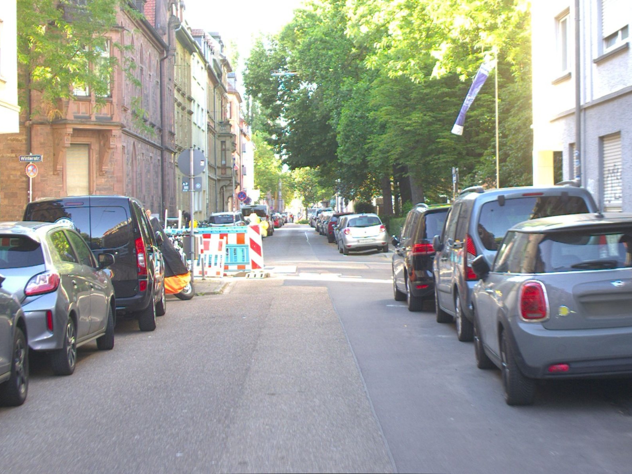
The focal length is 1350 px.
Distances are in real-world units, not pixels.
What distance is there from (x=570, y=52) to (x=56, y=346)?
18.6 metres

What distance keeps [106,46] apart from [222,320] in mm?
25344

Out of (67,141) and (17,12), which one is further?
(67,141)

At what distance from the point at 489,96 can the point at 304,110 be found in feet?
76.7

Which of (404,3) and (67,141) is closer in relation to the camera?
(404,3)

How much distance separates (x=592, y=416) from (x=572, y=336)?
0.61 m

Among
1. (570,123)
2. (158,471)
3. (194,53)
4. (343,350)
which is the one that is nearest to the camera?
(158,471)

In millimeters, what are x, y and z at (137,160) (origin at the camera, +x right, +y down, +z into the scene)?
(-6842, -2927, 51918)

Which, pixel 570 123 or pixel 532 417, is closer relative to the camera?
pixel 532 417

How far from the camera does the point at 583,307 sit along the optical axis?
10071 millimetres

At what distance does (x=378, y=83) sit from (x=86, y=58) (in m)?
26.0

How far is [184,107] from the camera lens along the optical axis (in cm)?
6887

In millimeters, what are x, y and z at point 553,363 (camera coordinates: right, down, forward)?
(1762, 931, 10047)

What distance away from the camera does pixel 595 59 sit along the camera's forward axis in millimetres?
25687

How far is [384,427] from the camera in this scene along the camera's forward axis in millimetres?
9540

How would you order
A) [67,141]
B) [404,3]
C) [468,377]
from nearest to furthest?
[468,377] < [404,3] < [67,141]

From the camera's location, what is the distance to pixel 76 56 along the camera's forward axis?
38.9 m

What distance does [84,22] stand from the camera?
4093 cm

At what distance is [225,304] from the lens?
22.6 metres

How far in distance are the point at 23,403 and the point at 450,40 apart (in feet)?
90.7

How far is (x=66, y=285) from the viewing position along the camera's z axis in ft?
41.5

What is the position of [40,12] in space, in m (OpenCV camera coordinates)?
(-7.85, -6.37, 38.58)

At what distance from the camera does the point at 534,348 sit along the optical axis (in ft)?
33.2
